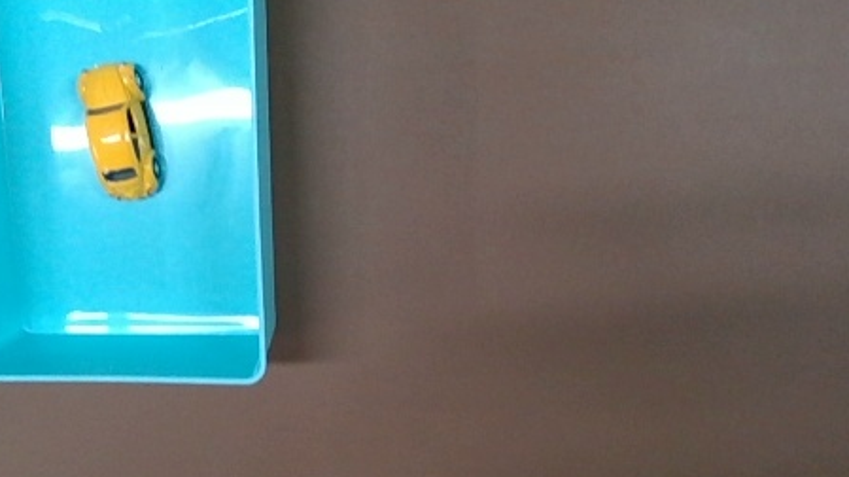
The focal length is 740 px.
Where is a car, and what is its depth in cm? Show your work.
Position in the image: (121, 154)
Edges: (106, 66), (133, 199)
Size in the image = √((133 - 106)² + (199 - 66)²) = 136 px
True size ≈ 10.3 cm
Depth = focal length × true size / size in the image = 740 × 10.3 / 136 = 56.0 cm
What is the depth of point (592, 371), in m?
0.597
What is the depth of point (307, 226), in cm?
59.4
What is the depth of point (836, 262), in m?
0.566
